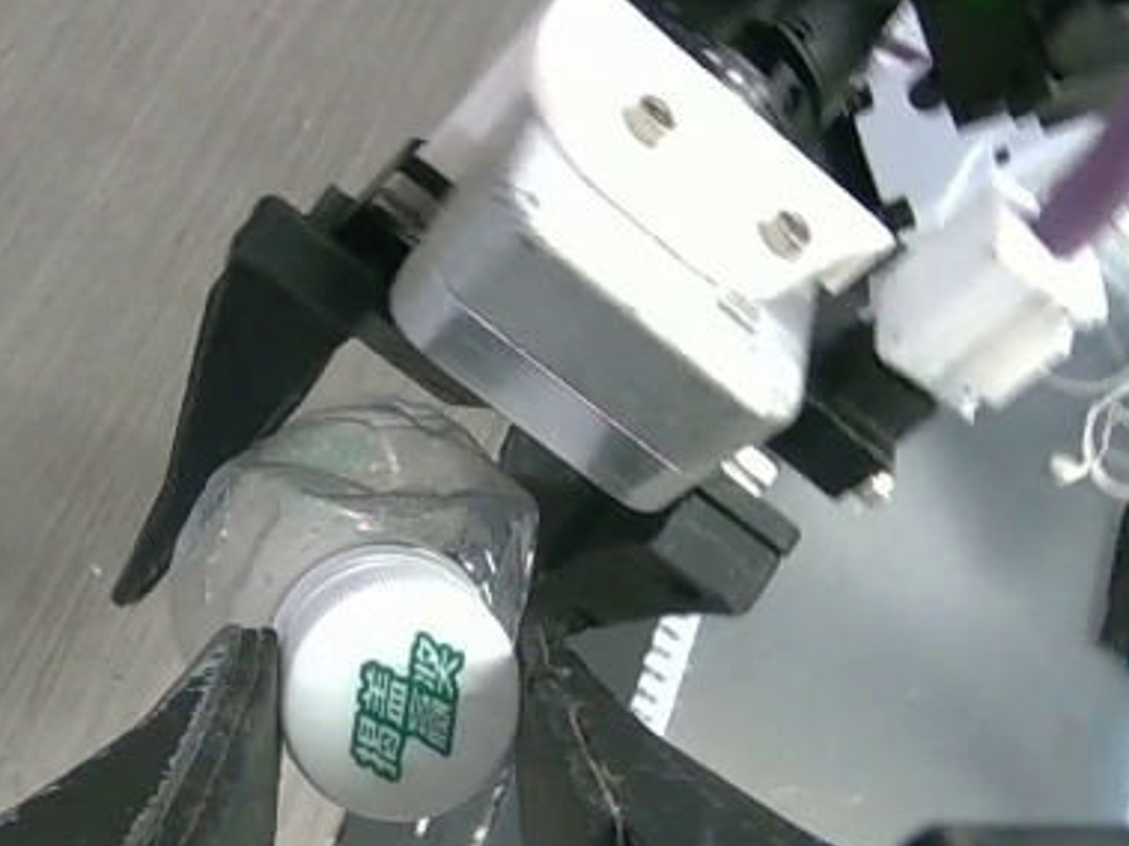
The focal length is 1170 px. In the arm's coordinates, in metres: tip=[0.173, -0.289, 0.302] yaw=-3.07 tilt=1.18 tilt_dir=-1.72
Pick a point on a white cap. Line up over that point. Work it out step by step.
White cap: pixel (397, 659)
Where the gripper would land: (396, 646)
Error right in the picture ~ -0.002 m
Error up in the picture ~ -0.002 m
Picture right, in the arm's axes = (cos(yaw), sin(yaw)) = (cos(-3.07), sin(-3.07)) = (-0.997, -0.072)
Picture up, in the arm's axes = (-sin(yaw), cos(yaw)) = (0.072, -0.997)
Move = error right * picture right + error up * picture up = -0.002 * (-0.997, -0.072) + (-0.002) * (0.072, -0.997) = (0.002, 0.002) m
New position = tip + move = (0.173, -0.289) + (0.002, 0.002) = (0.175, -0.287) m
Distance to move = sqrt(0.002**2 + 0.002**2) = 0.003 m
Lined up already (within 0.02 m)? 0.003 < 0.02, so yes
